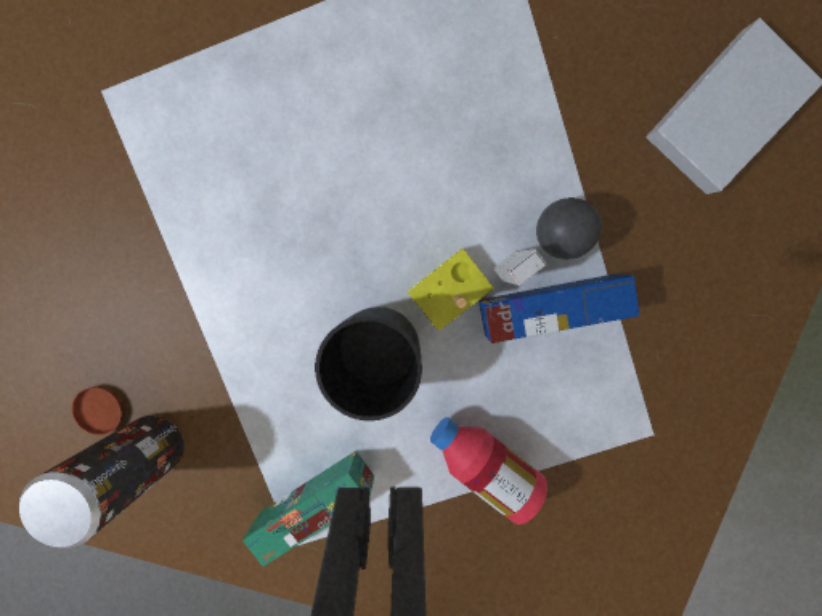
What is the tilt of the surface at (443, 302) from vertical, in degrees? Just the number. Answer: 89
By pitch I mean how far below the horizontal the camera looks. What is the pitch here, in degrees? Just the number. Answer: 83
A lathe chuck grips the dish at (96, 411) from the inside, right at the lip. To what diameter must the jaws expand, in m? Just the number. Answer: 0.051
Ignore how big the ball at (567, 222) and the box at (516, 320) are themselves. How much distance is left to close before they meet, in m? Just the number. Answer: 0.025
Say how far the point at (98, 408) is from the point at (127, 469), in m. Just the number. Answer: 0.122
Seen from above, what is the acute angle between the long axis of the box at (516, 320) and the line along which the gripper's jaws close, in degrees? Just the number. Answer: 10
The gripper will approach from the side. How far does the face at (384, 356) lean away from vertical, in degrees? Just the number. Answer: 90
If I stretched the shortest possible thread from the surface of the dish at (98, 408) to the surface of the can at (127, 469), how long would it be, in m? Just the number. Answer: 0.009
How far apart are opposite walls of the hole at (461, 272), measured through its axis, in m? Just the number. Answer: 0.020
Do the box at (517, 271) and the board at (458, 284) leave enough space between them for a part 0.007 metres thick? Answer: yep
